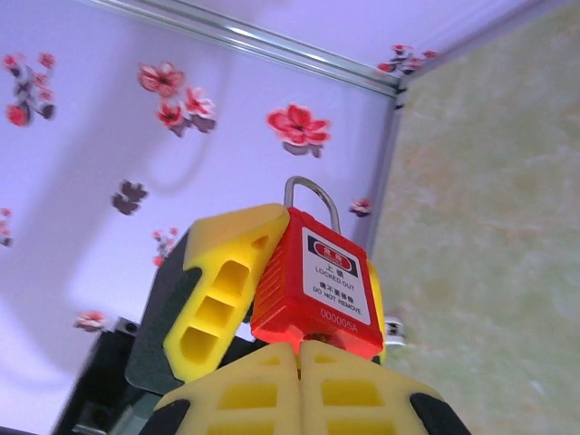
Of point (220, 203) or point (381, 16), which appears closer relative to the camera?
point (381, 16)

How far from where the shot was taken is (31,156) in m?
0.53

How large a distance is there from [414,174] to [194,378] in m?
0.47

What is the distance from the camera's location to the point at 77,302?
0.56 m

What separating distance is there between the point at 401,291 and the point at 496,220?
0.566 feet

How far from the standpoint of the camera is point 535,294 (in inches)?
11.89

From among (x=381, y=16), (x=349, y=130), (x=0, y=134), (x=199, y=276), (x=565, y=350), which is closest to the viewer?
(x=199, y=276)

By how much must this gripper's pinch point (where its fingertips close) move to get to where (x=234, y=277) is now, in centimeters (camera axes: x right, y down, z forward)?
(-2.1, -1.7, 2.3)

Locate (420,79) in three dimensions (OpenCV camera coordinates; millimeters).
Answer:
(198, -216, 544)

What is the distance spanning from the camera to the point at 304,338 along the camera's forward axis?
103 mm

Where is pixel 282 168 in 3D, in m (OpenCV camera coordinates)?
(-0.018, -0.090, 0.633)

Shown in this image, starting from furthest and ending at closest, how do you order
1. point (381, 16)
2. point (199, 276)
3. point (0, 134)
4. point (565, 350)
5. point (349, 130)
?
point (349, 130), point (0, 134), point (381, 16), point (565, 350), point (199, 276)

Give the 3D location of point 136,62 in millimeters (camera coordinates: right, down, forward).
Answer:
(-248, -248, 556)

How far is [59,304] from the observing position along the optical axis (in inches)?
21.98

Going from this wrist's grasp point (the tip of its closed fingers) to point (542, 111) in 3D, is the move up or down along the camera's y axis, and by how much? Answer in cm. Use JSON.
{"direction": "up", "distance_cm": 13.7}

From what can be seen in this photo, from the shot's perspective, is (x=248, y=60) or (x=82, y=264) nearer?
(x=82, y=264)

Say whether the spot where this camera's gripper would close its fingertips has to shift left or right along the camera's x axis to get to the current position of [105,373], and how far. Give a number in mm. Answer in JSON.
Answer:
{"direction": "left", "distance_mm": 67}

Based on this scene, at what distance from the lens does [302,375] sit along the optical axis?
0.07 metres

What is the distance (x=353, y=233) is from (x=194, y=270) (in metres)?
0.59

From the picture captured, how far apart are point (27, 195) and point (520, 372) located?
0.67m

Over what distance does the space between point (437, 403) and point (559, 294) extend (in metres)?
0.30

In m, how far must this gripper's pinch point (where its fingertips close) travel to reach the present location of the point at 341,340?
0.02

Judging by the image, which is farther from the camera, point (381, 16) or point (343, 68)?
point (343, 68)

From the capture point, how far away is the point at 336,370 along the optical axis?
0.07 meters

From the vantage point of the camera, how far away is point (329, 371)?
0.07 metres

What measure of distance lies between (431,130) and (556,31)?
0.18 metres

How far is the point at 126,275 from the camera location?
1.906 ft
